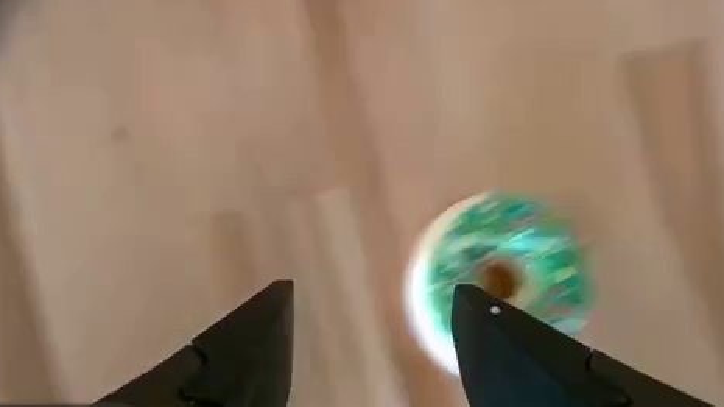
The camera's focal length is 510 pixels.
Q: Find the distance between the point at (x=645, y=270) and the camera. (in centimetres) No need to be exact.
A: 16 cm
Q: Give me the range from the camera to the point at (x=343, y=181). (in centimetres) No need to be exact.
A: 15 cm
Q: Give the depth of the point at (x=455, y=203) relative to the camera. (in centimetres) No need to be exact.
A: 15 cm
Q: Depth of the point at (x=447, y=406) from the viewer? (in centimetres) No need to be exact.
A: 15 cm
